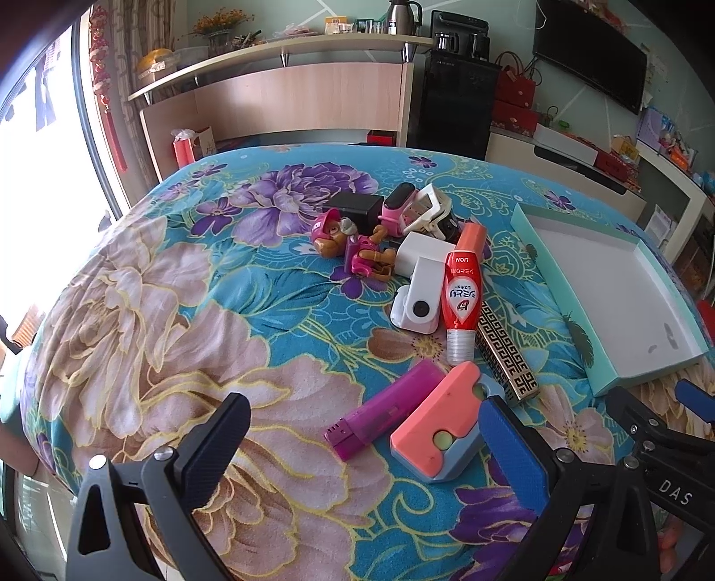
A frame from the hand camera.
<question>How far from the camera would you say the surface at (481, 351) is (m)? Number only.</question>
<answer>0.178</answer>
<question>How far apart, point to point, are the surface at (556, 315) and the surface at (519, 261) (m)? Number only.</question>
<answer>0.072</answer>
<question>Which is closest to the camera between the surface at (389, 414) and the surface at (393, 102)?</question>
<answer>surface at (389, 414)</answer>
<question>Of the surface at (385, 351) and the surface at (476, 410), is the latter farther from the camera?</question>
<answer>Nope</answer>
<question>The surface at (556, 315) and the surface at (519, 261): which is further from the camera?</question>
<answer>surface at (519, 261)</answer>
